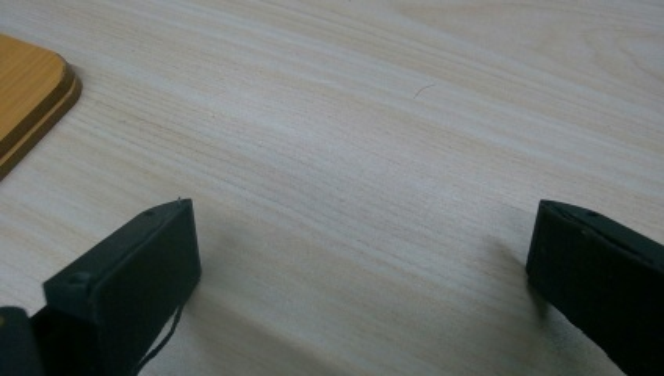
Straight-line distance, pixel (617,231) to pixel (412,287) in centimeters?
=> about 4.8 cm
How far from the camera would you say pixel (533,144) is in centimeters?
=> about 11.7 cm
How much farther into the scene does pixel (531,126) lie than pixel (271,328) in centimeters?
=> about 3.0 cm
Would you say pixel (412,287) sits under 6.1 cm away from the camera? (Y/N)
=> N
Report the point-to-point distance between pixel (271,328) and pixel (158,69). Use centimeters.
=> about 10.6 cm
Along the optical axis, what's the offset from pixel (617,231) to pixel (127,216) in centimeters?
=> about 3.7 cm
